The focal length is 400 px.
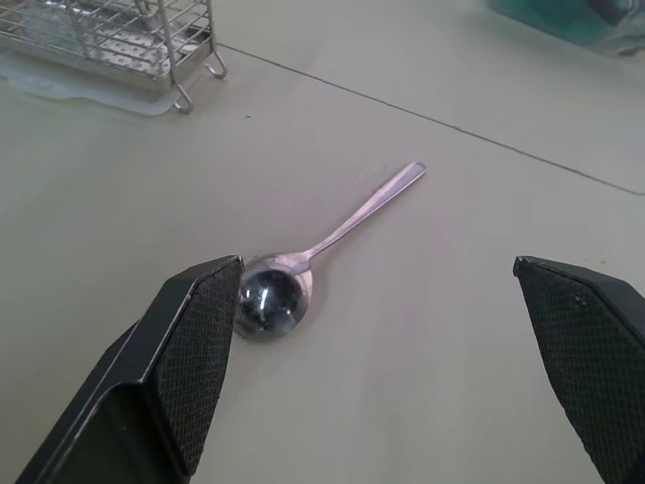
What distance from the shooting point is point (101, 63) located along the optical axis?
277 millimetres

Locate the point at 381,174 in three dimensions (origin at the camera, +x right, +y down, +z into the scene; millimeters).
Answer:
(46, -48, 284)

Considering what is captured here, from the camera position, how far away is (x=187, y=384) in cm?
6.8

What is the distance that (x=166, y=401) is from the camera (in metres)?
0.060

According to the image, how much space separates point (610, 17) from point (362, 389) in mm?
484

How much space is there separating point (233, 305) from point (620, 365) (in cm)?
7.7

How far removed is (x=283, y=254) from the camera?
0.751ft

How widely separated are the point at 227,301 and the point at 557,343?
0.239 feet

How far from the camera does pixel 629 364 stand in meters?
0.063

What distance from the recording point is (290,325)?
0.205 meters

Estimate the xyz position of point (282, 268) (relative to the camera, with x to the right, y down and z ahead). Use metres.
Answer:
(-0.019, 0.015, 0.218)

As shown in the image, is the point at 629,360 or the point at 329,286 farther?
the point at 329,286

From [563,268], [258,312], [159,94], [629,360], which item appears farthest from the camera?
[159,94]

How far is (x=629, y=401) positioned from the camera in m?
0.063

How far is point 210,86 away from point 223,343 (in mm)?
287

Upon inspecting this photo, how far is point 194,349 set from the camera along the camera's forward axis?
71 millimetres

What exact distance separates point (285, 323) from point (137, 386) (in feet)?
0.491

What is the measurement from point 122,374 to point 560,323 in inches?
3.28

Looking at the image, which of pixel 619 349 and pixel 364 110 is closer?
pixel 619 349

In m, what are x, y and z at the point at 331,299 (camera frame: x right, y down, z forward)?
(0.008, 0.032, 0.217)

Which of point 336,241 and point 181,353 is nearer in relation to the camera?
point 181,353

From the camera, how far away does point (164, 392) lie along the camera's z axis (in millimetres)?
60

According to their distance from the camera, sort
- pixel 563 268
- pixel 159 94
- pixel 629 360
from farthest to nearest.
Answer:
1. pixel 159 94
2. pixel 563 268
3. pixel 629 360
